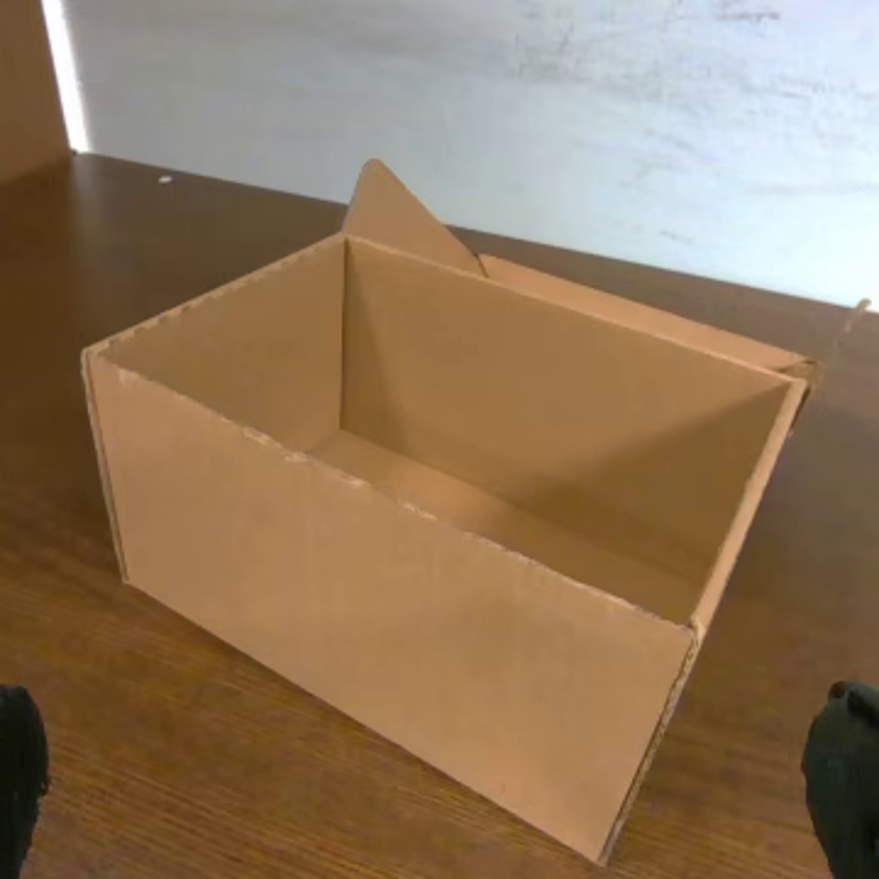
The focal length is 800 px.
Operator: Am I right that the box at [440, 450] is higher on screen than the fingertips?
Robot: yes
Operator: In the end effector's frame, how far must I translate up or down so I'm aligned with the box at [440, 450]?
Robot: 90 mm down
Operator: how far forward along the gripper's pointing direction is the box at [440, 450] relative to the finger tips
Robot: approximately 251 mm
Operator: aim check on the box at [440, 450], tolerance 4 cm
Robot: no
